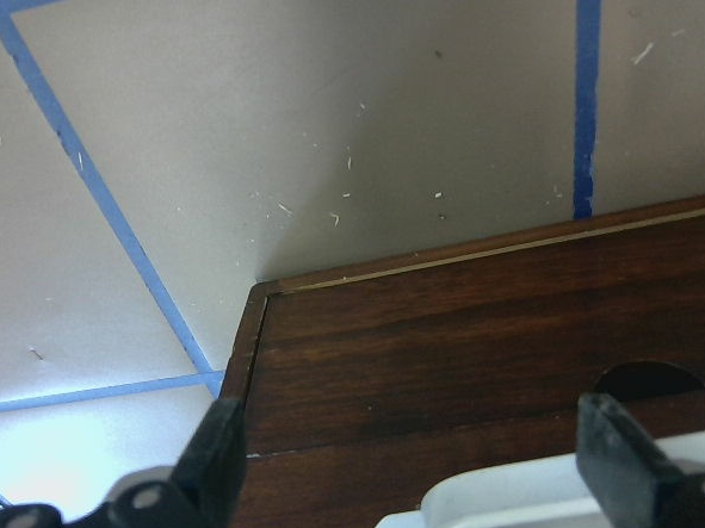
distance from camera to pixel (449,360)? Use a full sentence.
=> The distance from the camera to pixel (449,360) is 236 millimeters.
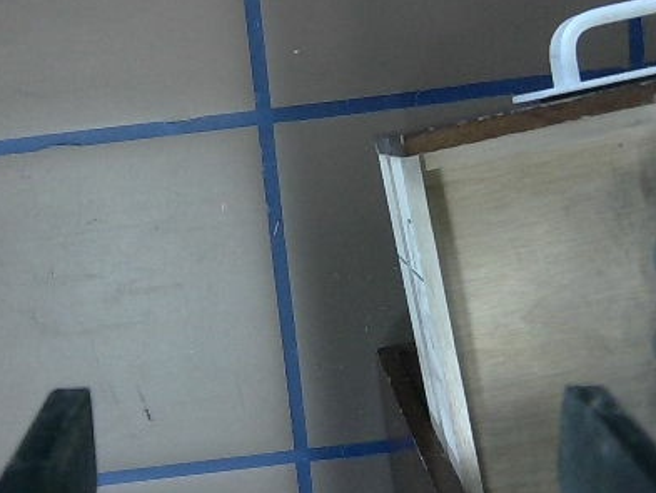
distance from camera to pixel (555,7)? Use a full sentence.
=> The distance from the camera to pixel (555,7) is 493 millimeters.
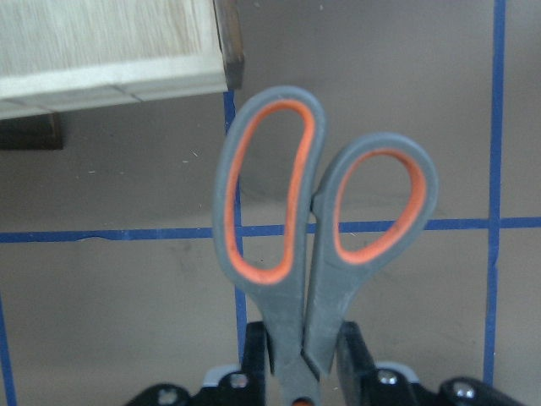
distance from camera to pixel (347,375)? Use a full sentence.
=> The distance from the camera to pixel (347,375) is 137 millimeters.
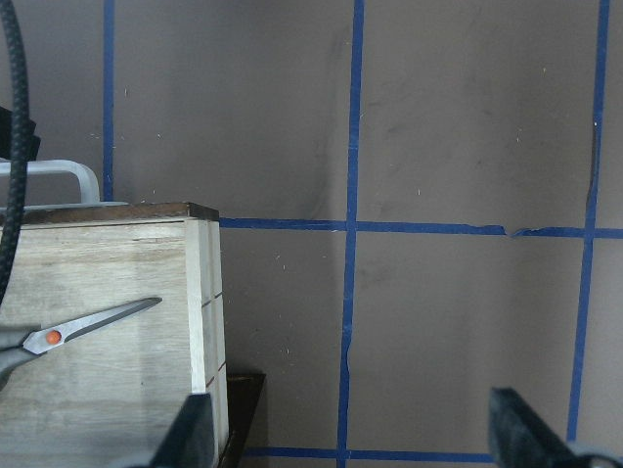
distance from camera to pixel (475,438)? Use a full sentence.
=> The distance from the camera to pixel (475,438) is 470 millimeters.
